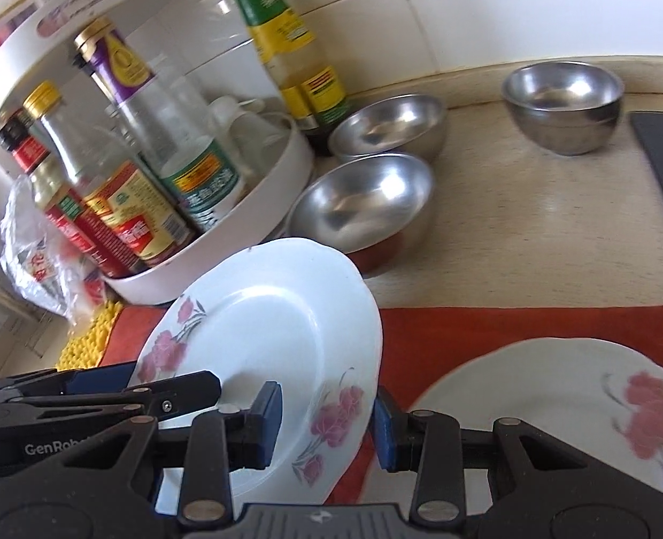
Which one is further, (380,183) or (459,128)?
(459,128)

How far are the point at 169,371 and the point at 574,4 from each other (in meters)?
0.51

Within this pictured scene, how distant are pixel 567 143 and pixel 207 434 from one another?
336mm

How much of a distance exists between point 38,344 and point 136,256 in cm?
36.9

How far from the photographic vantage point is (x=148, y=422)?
84 millimetres

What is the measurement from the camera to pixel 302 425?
0.14m

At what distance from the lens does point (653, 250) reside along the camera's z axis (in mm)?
206

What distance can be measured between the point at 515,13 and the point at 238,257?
1.292 feet

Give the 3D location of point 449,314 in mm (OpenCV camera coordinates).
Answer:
(76, 28, 245)

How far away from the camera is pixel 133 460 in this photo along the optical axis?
0.07m

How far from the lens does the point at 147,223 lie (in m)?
0.34

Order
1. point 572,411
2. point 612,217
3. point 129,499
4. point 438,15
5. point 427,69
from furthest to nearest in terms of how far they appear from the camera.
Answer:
point 427,69
point 438,15
point 612,217
point 572,411
point 129,499

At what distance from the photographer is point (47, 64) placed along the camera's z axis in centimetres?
25.8

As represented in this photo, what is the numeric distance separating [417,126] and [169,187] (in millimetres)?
242

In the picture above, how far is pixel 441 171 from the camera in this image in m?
0.37

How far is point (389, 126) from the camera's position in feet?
1.28

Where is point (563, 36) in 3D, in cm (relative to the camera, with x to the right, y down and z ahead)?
(25.7, -26.4, 33.0)

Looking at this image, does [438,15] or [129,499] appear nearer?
[129,499]

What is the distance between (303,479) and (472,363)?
0.12m

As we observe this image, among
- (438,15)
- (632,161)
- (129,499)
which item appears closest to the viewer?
(129,499)

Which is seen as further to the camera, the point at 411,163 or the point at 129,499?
the point at 411,163

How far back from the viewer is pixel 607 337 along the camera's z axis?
7.26 inches

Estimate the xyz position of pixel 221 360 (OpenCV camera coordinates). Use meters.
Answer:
(-0.057, 0.046, 0.197)
